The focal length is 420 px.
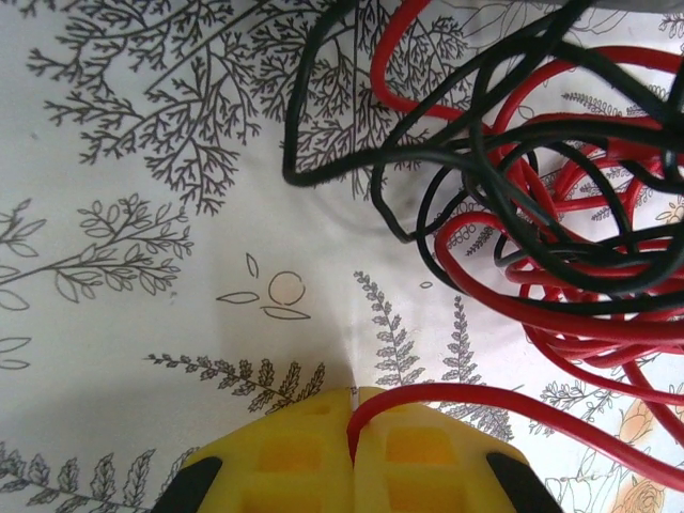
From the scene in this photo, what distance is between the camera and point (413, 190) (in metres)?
0.092

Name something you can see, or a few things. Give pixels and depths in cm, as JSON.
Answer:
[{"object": "table", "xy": [129, 300], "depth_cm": 7.3}]

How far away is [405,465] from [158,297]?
0.051 meters

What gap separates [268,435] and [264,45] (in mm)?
69

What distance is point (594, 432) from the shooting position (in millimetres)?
61

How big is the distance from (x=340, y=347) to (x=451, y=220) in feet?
0.121

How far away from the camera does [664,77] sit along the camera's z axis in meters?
0.118

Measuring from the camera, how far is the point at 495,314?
108 mm

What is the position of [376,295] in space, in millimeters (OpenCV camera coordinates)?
(7, 9, 93)

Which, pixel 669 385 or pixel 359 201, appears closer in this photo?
pixel 359 201

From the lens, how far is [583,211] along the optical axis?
0.115 m

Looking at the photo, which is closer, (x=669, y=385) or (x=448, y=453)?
(x=448, y=453)

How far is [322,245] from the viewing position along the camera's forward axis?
0.086 m

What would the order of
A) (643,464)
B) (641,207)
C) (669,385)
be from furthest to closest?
(669,385) > (641,207) > (643,464)

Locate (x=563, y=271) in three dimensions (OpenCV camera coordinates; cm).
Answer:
(3.1, 0.2, 5.8)

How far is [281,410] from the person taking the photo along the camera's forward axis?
0.079m

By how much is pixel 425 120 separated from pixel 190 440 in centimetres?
8.2

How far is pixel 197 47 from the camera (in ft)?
0.233
